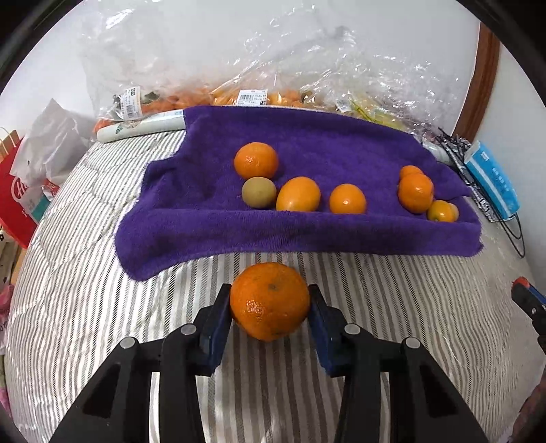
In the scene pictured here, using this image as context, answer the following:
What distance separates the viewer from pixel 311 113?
0.255m

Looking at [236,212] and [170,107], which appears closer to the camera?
[236,212]

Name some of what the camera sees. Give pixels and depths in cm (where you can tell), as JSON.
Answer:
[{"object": "purple towel", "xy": [307, 143], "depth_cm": 25.2}, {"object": "striped bedding", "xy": [85, 273]}]

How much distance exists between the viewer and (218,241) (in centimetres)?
13.9

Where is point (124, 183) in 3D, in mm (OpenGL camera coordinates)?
(-174, 63, -201)

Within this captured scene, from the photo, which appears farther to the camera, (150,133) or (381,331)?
(150,133)

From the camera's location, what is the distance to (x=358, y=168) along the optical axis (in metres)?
0.229

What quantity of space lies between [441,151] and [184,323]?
1.560 ft

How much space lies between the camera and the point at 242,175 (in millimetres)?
184

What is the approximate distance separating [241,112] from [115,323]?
0.277m

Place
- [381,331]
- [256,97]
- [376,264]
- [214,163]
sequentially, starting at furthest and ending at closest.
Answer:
[256,97] → [214,163] → [376,264] → [381,331]

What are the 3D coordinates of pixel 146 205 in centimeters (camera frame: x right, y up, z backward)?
(-8.8, 2.2, -13.0)

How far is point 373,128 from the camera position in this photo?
0.264 metres

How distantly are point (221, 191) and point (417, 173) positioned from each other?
0.201m

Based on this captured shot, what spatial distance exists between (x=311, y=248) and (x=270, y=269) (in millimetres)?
54

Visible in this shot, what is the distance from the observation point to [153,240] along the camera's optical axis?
124 mm

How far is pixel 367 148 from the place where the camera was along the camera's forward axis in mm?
263

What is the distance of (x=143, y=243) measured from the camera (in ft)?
0.404
